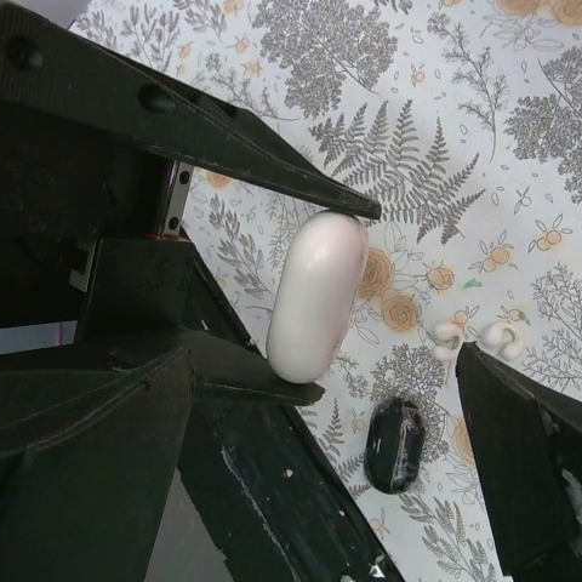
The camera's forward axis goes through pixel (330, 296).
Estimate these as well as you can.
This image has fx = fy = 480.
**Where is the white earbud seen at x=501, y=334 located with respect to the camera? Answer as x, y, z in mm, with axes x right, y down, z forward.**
(115, 25, 321)

